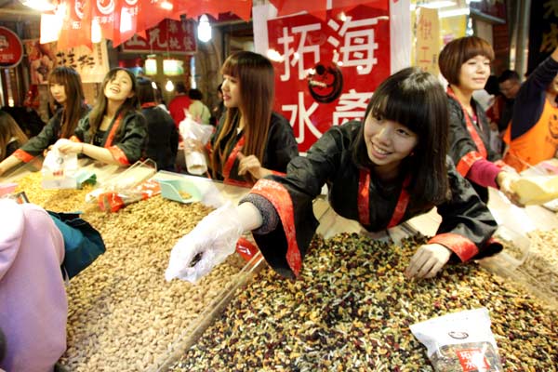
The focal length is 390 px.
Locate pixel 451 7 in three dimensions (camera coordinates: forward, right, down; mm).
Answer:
(2275, 996, -1029)

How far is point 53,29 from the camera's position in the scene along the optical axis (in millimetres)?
2980

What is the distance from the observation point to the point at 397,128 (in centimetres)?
106

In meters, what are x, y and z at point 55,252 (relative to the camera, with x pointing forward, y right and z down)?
(1.04, -0.59, 0.18)

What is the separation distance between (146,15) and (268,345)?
1.96 metres

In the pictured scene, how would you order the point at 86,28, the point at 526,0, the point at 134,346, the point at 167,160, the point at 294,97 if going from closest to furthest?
the point at 134,346 → the point at 294,97 → the point at 86,28 → the point at 167,160 → the point at 526,0

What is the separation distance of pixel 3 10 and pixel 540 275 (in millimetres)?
5723

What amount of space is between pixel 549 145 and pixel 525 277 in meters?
1.41

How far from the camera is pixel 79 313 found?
126 centimetres

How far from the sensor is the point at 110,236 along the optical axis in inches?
64.3

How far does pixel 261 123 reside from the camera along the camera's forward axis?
6.18 ft

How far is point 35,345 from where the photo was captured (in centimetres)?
97

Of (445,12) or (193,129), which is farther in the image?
(445,12)

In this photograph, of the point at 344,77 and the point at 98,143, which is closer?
the point at 344,77

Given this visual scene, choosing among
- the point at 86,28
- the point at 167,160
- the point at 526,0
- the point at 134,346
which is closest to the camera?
the point at 134,346

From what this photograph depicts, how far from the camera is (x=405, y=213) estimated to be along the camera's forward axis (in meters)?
1.31

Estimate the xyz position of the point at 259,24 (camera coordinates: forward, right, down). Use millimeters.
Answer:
(2191, -106, -898)

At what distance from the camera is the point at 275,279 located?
1.26m

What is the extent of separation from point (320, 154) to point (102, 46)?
2694 millimetres

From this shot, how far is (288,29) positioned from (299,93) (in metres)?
0.34

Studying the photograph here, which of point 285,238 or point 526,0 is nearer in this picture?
point 285,238

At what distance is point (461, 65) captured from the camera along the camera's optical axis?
1.77 metres

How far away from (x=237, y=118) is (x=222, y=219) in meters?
1.19
